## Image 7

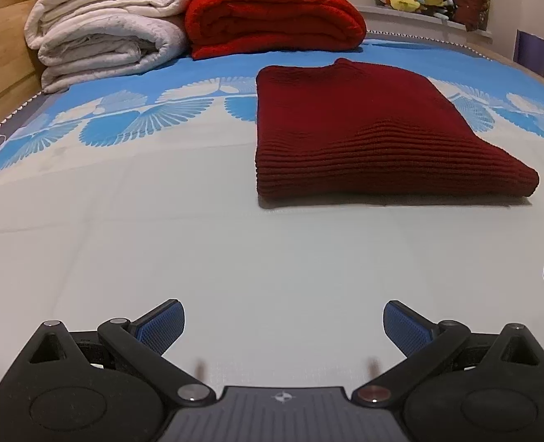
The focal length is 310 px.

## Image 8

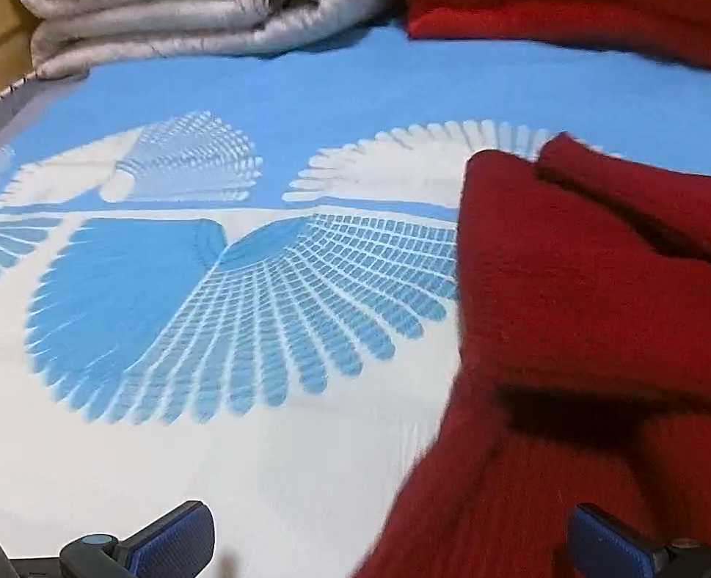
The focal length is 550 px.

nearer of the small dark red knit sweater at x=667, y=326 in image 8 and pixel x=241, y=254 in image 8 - the small dark red knit sweater at x=667, y=326 in image 8
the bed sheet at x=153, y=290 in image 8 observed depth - 30.2 centimeters
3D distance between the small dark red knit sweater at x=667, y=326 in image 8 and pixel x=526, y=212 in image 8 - 9.5 centimeters
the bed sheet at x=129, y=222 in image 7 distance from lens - 31.3 centimeters
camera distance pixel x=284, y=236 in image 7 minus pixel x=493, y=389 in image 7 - 23.7 centimeters
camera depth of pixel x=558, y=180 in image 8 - 28.1 centimeters
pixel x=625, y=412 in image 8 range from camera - 18.3 centimeters
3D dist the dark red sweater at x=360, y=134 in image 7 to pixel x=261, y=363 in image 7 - 23.1 centimeters
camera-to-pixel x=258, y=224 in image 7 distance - 30.0 centimeters
